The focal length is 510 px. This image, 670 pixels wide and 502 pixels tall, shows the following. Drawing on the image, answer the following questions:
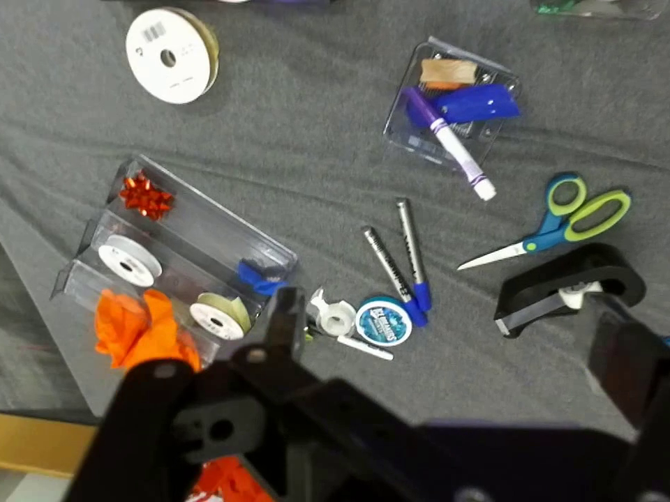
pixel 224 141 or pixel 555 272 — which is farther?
pixel 224 141

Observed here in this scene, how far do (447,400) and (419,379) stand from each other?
2.34 inches

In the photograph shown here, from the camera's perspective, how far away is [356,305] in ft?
2.402

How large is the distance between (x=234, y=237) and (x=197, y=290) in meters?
0.107

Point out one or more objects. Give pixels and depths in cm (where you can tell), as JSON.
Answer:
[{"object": "small clear box", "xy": [456, 105]}, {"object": "black tape dispenser", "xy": [567, 289], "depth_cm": 55.8}]

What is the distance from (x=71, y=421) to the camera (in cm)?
252.8

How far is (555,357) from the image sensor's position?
0.697 meters

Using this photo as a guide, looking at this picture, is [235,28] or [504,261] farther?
[504,261]

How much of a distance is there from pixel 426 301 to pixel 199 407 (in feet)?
1.936

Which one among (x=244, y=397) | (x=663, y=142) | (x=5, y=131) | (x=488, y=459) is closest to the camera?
(x=488, y=459)

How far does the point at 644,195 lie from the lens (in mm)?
551

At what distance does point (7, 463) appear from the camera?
233.6cm

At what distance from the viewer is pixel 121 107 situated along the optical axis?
650 millimetres

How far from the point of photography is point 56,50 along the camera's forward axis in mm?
629

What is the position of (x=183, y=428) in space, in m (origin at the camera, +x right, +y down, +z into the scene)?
(-0.027, 0.032, 0.094)

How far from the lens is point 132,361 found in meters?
0.699

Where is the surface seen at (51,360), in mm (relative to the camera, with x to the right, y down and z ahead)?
(-1247, 485, 2294)

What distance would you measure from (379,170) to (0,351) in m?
2.388
